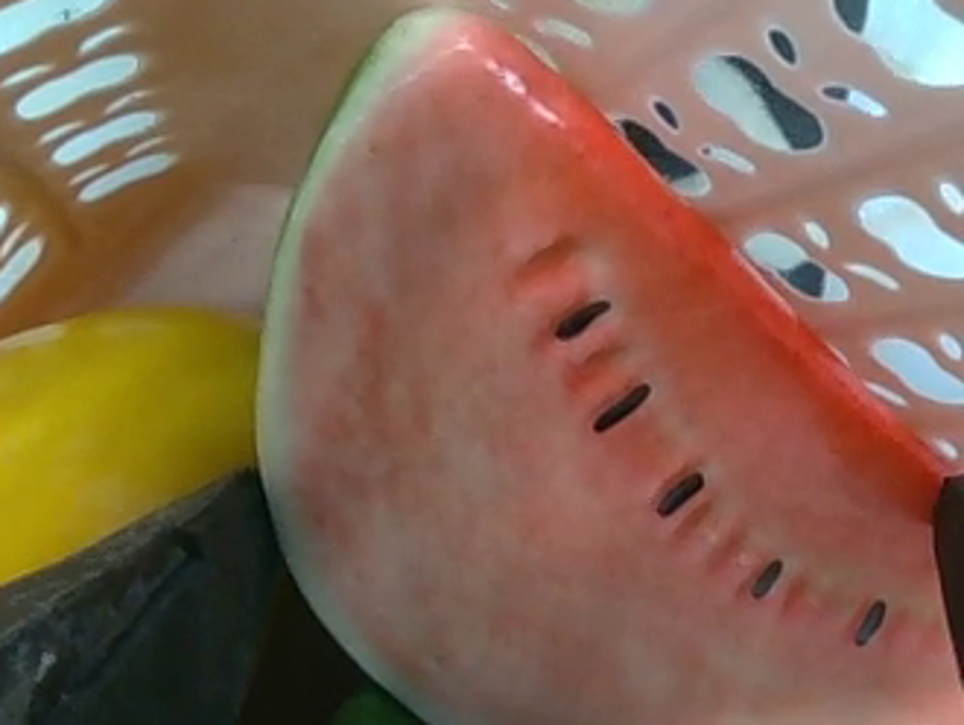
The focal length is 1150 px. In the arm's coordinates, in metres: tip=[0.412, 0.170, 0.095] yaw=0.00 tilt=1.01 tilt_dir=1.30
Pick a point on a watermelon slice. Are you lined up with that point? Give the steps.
Watermelon slice: at (594, 507)
Going straight down, the gripper lands at: (606, 489)
Offset right in the image ≈ -0.001 m
Offset up in the image ≈ -0.002 m
Image right, in the arm's axes = (cos(yaw), sin(yaw)) = (cos(0.00), sin(0.00)) = (1.000, 0.000)
Image up, in the arm's axes = (-sin(yaw), cos(yaw)) = (0.000, 1.000)
Move = offset right × image right + offset up × image up = -0.001 × (1.000, 0.000) + (-0.002) × (0.000, 1.000) = (-0.001, -0.002) m
New position = tip + move = (0.412, 0.170) + (-0.001, -0.002) = (0.411, 0.168) m
Distance to move = √((-0.001)² + (-0.002)²) = 0.002 m
Lined up (within 0.02 m)? 0.002 < 0.02, so yes
